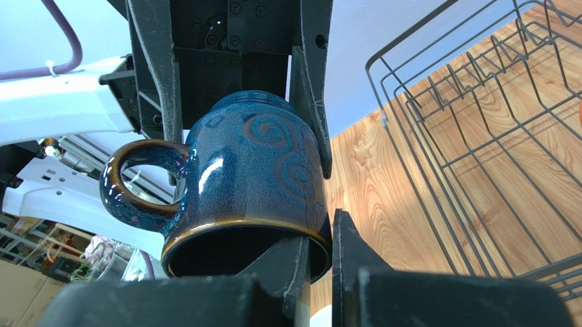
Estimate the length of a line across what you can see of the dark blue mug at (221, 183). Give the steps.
Actual span ~ 7.9 cm
Edges: (100, 180), (322, 187)
Apparent span = sqrt((322 - 100)**2 + (187 - 180)**2) = 222 px
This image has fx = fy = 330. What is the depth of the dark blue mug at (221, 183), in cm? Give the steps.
Distance from the camera = focal length * actual span / apparent span = 330 * 7.9 / 222 = 11.7 cm
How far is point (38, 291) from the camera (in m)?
2.72
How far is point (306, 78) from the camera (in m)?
0.18
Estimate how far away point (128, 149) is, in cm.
11.5
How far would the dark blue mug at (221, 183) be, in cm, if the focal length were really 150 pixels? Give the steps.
Distance from the camera = focal length * actual span / apparent span = 150 * 7.9 / 222 = 5.3 cm
